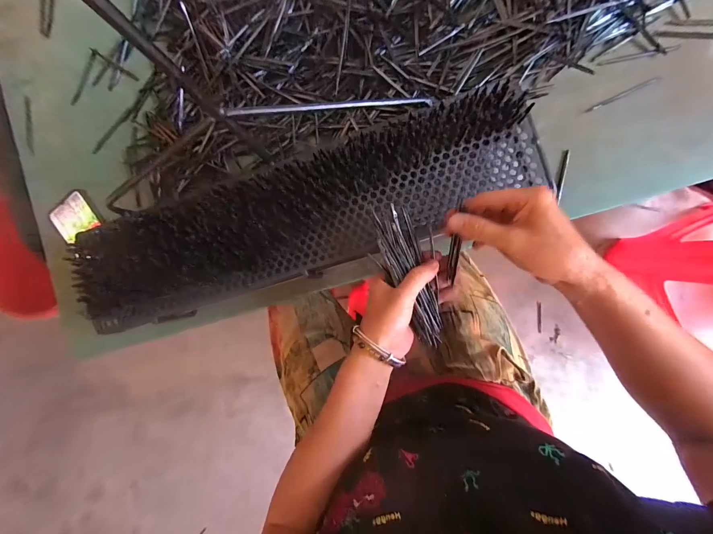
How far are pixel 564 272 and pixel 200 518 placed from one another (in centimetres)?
164.7

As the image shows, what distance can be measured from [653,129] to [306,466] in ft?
1.977

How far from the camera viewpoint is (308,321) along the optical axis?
1.800 ft

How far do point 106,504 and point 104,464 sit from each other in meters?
0.179

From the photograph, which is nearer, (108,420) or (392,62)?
(392,62)

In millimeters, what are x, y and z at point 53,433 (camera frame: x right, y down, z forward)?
(-1264, 696, 1277)

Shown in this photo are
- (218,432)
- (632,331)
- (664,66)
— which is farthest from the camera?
(218,432)

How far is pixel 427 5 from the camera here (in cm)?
42.8

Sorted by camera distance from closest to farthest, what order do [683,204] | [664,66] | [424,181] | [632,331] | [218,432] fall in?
[632,331] < [424,181] < [664,66] < [683,204] < [218,432]

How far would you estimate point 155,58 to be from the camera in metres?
0.203

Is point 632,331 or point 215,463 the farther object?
point 215,463

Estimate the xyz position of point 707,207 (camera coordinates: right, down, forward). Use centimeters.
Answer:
(103.8, -17.7, 90.5)

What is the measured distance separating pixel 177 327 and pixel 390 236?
0.380 meters

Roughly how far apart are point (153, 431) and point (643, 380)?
1.580 metres

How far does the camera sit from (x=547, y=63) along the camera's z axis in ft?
1.355

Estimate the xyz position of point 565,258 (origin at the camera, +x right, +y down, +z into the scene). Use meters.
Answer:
(0.173, -0.007, 0.254)

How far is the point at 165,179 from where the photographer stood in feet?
1.573

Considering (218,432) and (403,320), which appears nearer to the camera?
(403,320)

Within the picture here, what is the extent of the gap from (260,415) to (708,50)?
1469 millimetres

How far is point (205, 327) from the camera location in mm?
1141

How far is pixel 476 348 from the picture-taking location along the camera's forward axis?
17.58 inches

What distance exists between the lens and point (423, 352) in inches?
19.13

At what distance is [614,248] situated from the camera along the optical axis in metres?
0.910
